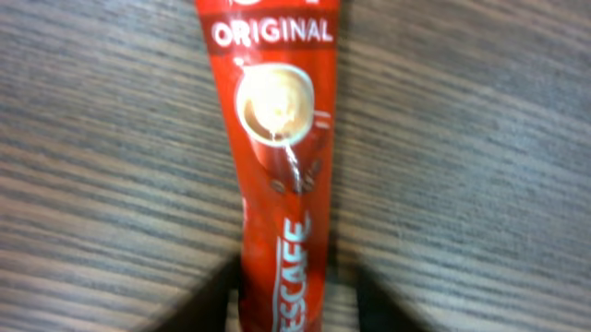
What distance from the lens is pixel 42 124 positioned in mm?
81

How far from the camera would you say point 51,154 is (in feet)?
0.28

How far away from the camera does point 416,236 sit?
3.60 inches

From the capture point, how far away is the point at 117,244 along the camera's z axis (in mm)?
95

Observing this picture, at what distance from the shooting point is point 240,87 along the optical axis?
0.07m

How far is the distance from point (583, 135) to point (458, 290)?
0.189 feet

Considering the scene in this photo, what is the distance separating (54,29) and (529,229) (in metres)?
0.14

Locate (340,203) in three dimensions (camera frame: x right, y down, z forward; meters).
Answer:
(0.014, 0.011, 0.088)

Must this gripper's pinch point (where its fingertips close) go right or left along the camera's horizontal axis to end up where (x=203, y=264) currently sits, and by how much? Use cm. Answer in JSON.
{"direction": "left", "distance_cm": 2.9}

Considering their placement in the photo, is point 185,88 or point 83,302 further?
point 83,302

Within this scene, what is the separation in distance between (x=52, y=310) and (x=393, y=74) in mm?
137

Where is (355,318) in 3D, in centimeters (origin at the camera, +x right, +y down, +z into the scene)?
(1.6, 3.8, 7.4)

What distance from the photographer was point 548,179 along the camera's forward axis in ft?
0.28

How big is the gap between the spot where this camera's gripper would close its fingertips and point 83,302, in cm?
7.5

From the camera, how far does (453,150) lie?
0.08 meters

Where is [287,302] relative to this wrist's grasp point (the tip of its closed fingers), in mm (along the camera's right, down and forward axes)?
(-1, 1, -17)

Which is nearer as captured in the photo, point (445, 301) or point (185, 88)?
point (185, 88)

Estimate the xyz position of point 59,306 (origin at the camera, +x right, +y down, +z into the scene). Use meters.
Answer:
(-0.083, 0.050, 0.105)

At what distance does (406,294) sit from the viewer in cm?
10.0

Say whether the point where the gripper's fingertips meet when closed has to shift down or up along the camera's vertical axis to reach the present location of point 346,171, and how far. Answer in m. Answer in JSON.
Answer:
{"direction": "up", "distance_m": 0.033}

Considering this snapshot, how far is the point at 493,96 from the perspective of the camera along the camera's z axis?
76 mm

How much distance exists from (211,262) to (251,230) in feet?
0.09

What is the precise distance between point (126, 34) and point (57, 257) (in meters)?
0.08

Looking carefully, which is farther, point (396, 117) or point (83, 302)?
point (83, 302)

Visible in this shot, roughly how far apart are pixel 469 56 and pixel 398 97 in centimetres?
1.9
